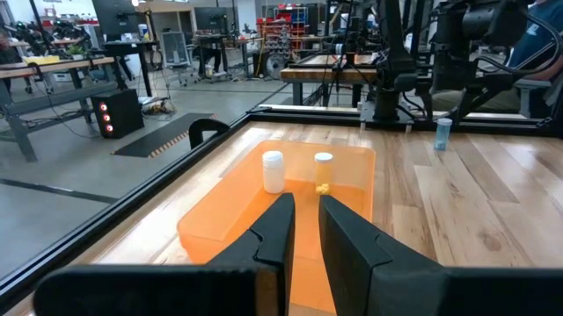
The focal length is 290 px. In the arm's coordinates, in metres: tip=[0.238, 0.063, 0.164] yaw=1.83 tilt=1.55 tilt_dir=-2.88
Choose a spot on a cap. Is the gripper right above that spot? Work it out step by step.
Cap: pixel (323, 157)
Spot straight below the gripper: below the image
Gap right in the image ≈ 0.044 m
Gap up in the image ≈ 0.305 m
Image right, in the arm's axes = (cos(yaw), sin(yaw)) = (cos(1.83), sin(1.83)) = (-0.256, 0.967)
Image up, in the arm's axes = (-sin(yaw), cos(yaw)) = (-0.967, -0.256)
Move = gap right × image right + gap up × image up = 0.044 × (-0.256, 0.967) + 0.305 × (-0.967, -0.256) = (-0.306, -0.036) m
Target = tip + move = (0.238, 0.063) + (-0.306, -0.036) = (-0.068, 0.027) m
Distance to move = √((-0.306)² + (-0.036)²) = 0.308 m
Lined up (within 0.02 m)? 0.308 ≥ 0.02, so no
